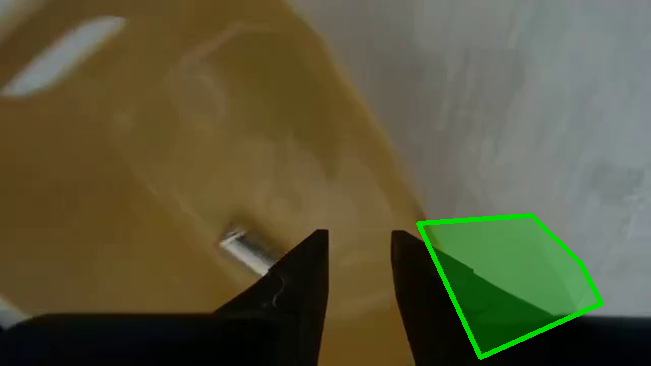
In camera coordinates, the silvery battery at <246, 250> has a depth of 15.0 cm.
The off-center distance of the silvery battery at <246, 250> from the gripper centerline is 4.7 cm to the left.
